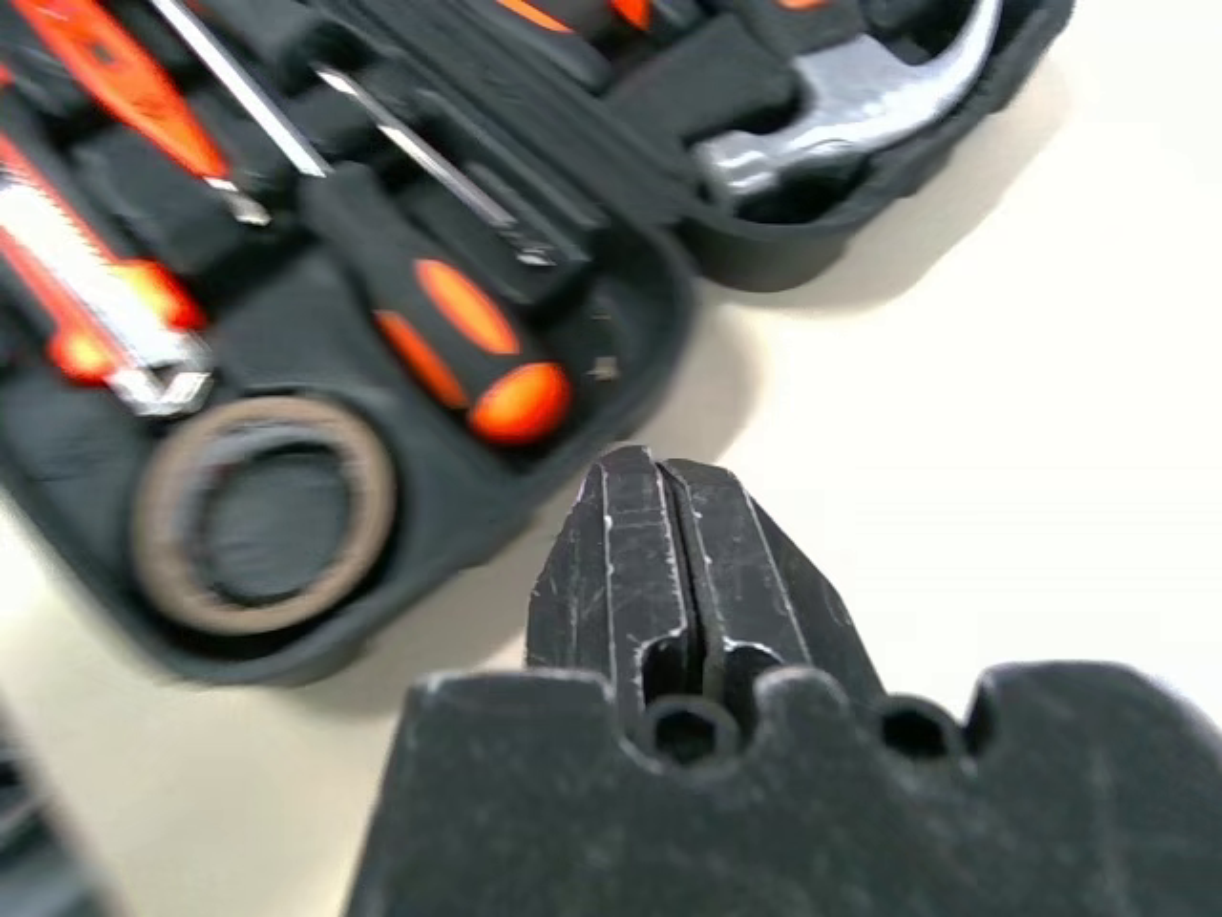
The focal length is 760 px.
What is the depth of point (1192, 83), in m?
0.205
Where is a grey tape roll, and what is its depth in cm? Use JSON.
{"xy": [231, 438], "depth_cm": 16.3}
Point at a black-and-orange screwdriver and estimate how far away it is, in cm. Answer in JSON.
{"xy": [86, 39], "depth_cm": 21.0}
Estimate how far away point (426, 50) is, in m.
0.203
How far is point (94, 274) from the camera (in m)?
0.181
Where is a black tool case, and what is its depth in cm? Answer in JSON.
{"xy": [592, 170], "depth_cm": 18.2}
